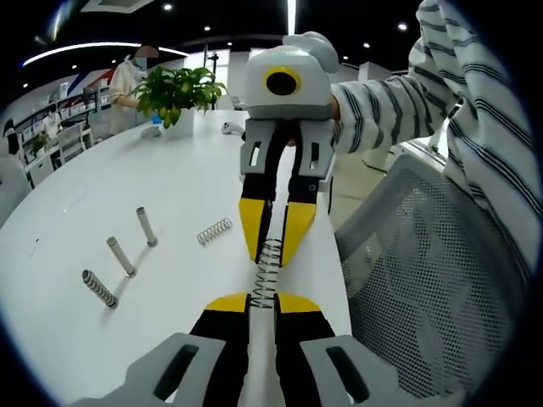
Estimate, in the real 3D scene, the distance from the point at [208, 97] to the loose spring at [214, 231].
645 mm
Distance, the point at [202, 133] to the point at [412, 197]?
794 mm
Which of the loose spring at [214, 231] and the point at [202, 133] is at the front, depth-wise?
the loose spring at [214, 231]
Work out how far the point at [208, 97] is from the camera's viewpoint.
610 mm
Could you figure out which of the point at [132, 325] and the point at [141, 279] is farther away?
the point at [141, 279]
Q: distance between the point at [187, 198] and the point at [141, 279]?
174 mm
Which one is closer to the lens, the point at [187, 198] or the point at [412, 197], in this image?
the point at [412, 197]
